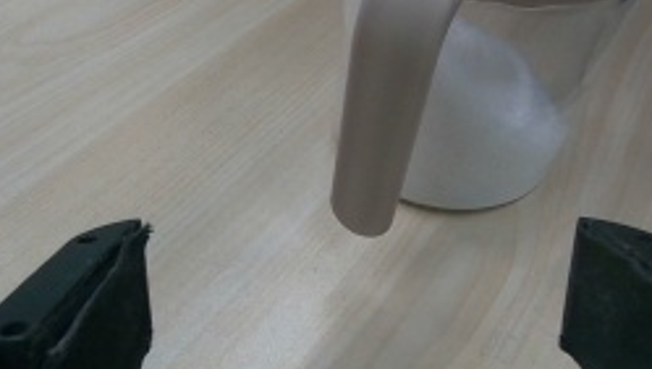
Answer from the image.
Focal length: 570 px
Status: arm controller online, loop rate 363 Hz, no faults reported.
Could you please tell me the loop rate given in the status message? The loop rate is 363 Hz.
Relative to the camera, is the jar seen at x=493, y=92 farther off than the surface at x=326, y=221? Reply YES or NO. NO
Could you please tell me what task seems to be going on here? Reaching for a pitcher's handle
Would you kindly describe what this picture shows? A clear container with a grey-brown handle stands on a light wood-grain surface, with two dark gripper fingers at the lower left and right edges.
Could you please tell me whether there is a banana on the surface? No, there isn't.
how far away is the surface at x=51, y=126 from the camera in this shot 20.5 centimeters
